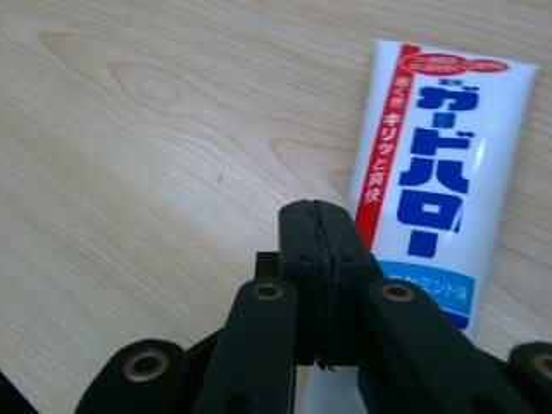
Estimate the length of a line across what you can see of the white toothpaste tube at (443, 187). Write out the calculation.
Physical size ~ 4.9 cm
Edges: (356, 167), (502, 201)
Size in pixels = sqrt((502 - 356)**2 + (201 - 167)**2) = 150 px
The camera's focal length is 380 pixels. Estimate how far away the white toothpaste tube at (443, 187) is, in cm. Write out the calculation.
Distance = focal length * physical size / size in pixels = 380 * 4.9 / 150 = 12.4 cm
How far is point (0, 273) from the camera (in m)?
0.160
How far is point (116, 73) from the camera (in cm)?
18.7
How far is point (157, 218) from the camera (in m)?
0.155
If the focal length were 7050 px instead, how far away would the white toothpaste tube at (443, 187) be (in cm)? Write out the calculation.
Distance = focal length * physical size / size in pixels = 7050 * 4.9 / 150 = 230.3 cm
